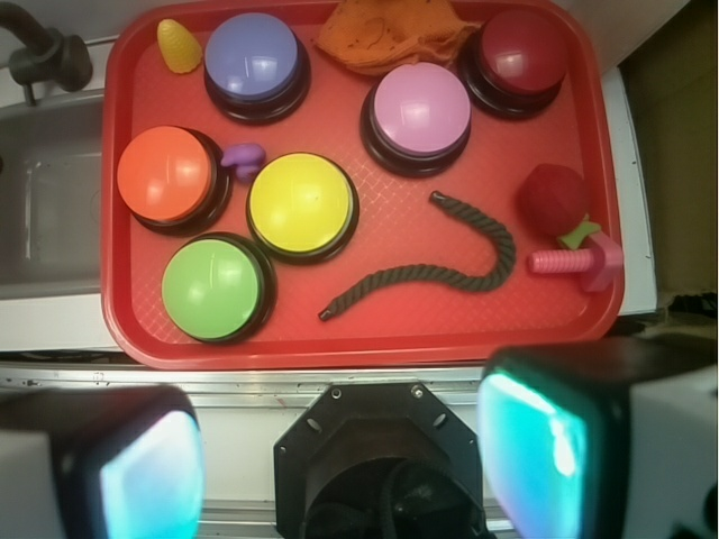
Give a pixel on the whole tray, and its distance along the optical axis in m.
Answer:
(371, 326), 0.302 m

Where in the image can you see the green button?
(212, 289)

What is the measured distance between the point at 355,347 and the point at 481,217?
14.7 cm

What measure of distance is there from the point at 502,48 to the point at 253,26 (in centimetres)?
20.0

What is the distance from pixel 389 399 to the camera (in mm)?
282

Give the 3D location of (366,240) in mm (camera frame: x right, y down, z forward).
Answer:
(21, -28, 305)

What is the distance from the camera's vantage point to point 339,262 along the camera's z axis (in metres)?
0.305

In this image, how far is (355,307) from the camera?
0.302 meters

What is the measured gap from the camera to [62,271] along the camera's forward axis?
316 mm

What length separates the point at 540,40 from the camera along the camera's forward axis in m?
0.277

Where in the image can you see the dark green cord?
(449, 273)

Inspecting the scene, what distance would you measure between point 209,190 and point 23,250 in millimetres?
198

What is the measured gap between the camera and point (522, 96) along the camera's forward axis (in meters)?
0.288

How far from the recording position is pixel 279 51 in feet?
0.942

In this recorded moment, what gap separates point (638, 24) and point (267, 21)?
0.303 metres

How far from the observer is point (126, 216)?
0.308 metres

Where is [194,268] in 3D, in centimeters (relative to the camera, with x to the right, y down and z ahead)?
(-10.4, -0.4, 26.1)
